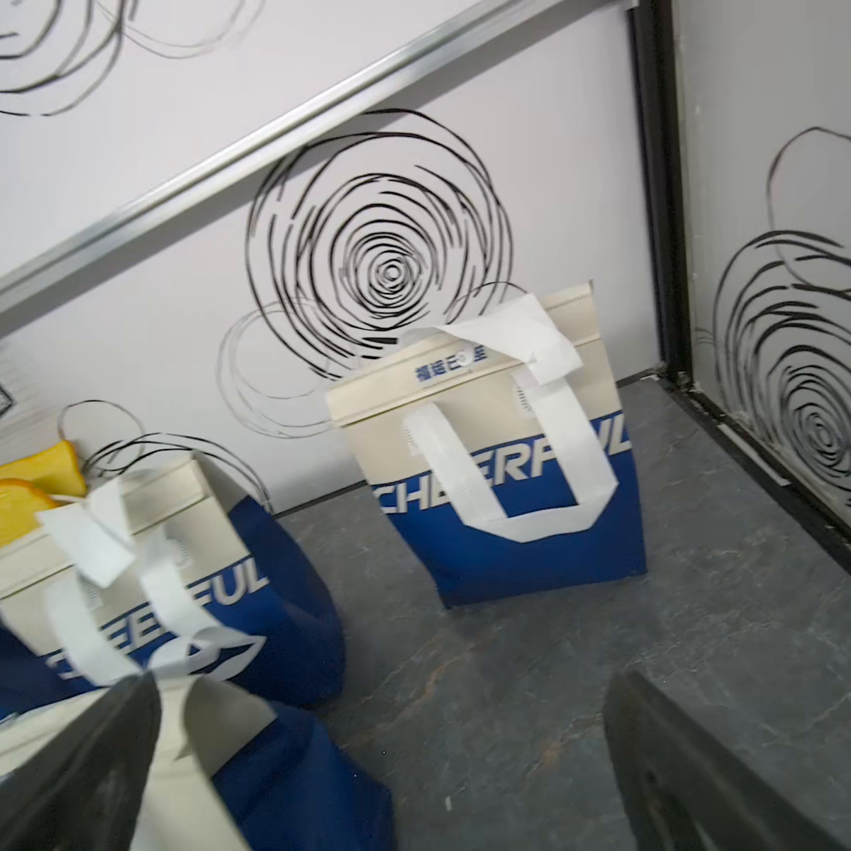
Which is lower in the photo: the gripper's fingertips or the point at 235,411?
the gripper's fingertips
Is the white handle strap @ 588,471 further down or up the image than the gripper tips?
up
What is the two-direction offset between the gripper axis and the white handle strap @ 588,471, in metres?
0.120 metres right and 0.062 metres down
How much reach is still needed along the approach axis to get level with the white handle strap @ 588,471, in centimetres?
17.9 centimetres
